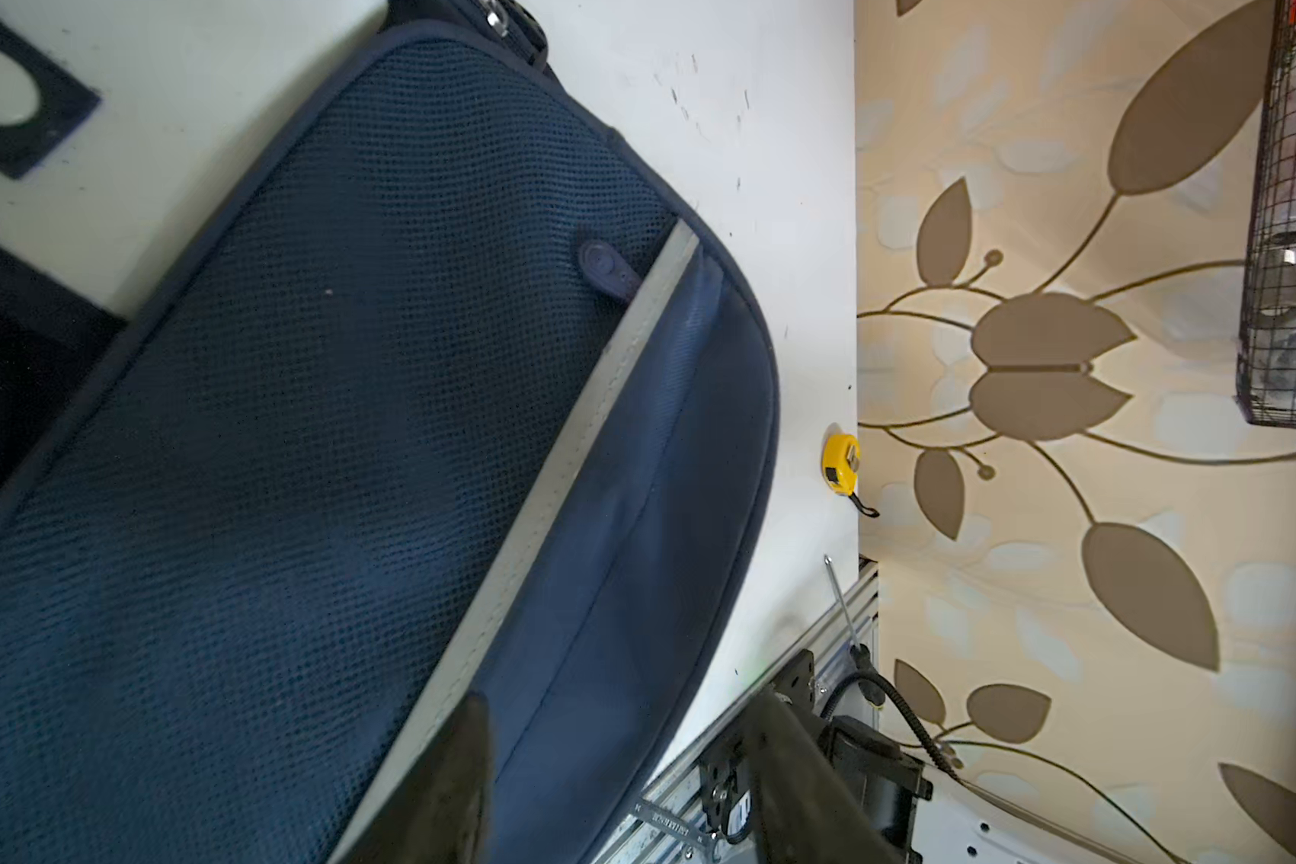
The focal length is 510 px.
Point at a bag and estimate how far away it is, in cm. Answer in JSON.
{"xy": [176, 641], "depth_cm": 11.2}
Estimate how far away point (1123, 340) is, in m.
0.51
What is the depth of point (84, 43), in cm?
10.6
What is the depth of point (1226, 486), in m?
0.47
